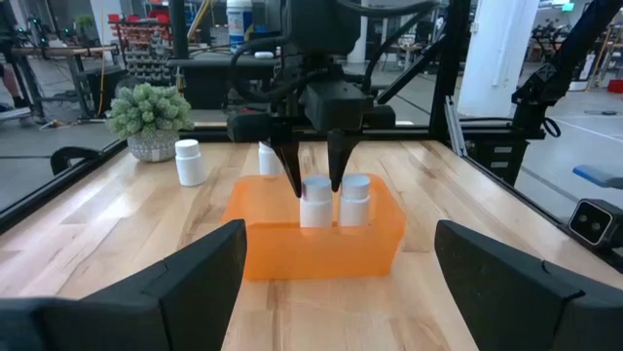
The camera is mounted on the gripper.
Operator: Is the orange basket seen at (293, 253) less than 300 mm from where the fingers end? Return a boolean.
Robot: True
